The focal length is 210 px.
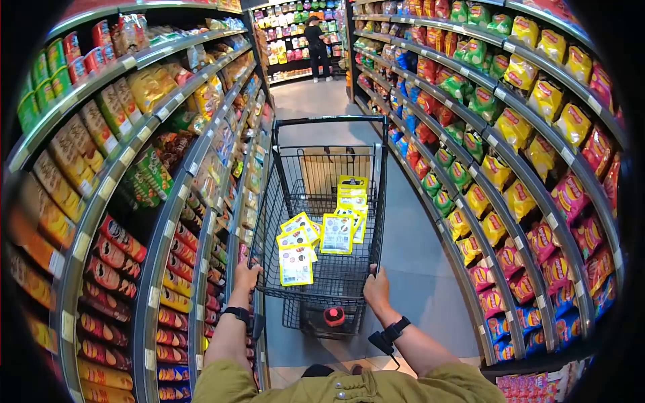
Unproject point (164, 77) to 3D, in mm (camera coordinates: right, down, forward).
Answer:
(-678, -539, 599)

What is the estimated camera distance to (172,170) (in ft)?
2.584

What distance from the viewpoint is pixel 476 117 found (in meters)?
0.844

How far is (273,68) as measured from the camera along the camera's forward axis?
4760 mm

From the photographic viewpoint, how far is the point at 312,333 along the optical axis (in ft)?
3.560

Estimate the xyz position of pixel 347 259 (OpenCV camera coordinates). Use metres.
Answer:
(0.182, 0.363, 1.226)

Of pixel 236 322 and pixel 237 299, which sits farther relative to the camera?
pixel 237 299

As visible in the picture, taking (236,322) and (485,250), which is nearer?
(236,322)

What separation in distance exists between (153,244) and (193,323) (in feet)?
1.139

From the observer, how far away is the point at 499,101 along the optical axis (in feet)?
2.289

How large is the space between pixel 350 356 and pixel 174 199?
131.5 centimetres

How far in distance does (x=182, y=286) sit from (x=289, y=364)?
102.0cm

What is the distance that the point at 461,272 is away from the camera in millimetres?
1114

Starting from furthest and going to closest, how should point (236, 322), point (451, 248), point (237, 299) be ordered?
point (451, 248), point (237, 299), point (236, 322)

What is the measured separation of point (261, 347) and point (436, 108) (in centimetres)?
209.2

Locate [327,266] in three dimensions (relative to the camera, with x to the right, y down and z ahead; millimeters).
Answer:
(56, 393, 1175)

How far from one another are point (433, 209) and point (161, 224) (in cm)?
173.7

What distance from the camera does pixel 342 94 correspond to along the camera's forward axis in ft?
11.948

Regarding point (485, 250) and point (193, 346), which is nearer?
point (193, 346)

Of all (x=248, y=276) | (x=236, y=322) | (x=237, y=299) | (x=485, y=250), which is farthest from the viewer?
(x=485, y=250)

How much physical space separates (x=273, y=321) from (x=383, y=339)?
44.63 inches

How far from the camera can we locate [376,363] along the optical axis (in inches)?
37.26

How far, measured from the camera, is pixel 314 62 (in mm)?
4258
